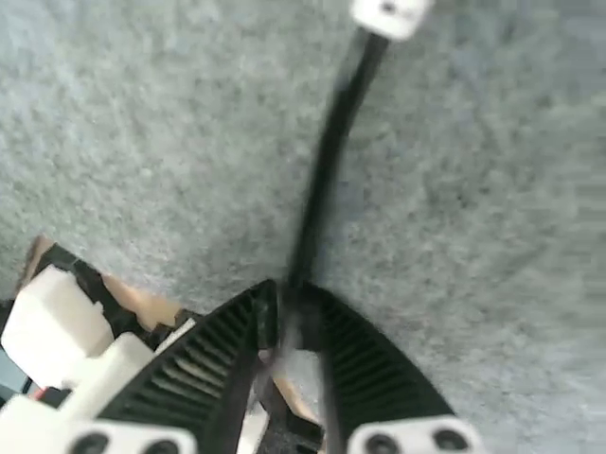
**Distance of point (144, 20) relative to point (266, 311) in mm? Use a full sentence.**
Measured point to point, point (266, 311) and point (144, 20) are 73 mm apart.

**What is the Euclidean distance between point (357, 375) and point (210, 102) in mm? Use a full sentence.**
A string stretched from point (357, 375) to point (210, 102) would measure 68 mm.

**Is point (357, 375) farther from the camera than point (266, 311)?**
No.

**Camera-to-point (210, 102) range in mm? Use a full sentence.**
The picture puts point (210, 102) at a depth of 95 mm.

**Could you work out the distance between point (422, 172) and point (527, 312) in mm? Use a full sentence.**
The straight-line distance between point (422, 172) and point (527, 312) is 44 mm.

**How far off is point (144, 20) from whoever took this picture in mm? Use a full sentence.**
Point (144, 20) appears at a camera distance of 89 mm.

